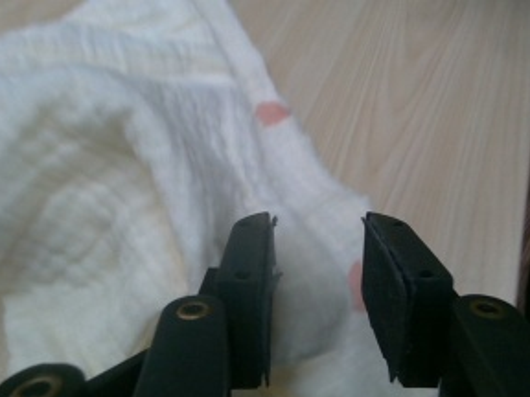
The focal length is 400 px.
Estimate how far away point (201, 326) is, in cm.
6.6
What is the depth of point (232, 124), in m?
0.16
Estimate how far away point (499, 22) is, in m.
0.24
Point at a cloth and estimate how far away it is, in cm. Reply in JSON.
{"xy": [74, 138], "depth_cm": 10.2}
